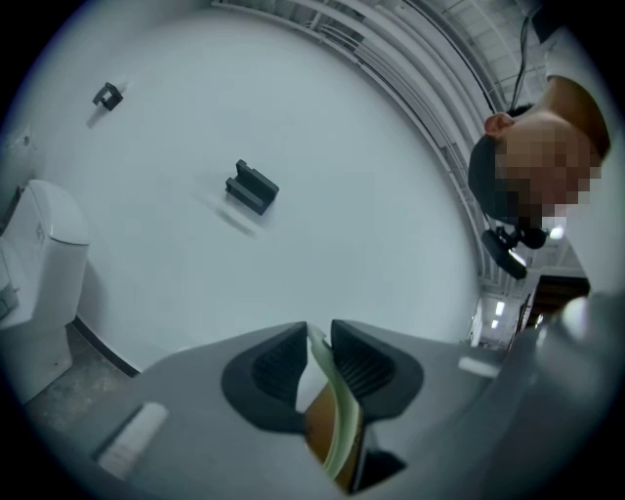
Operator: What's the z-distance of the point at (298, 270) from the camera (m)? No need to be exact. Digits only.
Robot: 0.59
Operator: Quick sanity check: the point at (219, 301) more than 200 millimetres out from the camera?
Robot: Yep
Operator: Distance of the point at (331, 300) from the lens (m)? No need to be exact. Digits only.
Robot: 0.65
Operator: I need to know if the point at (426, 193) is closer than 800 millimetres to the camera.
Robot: Nope
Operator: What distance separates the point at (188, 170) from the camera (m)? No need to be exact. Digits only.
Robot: 0.41
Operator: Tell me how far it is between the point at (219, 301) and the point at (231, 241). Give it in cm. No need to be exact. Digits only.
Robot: 23
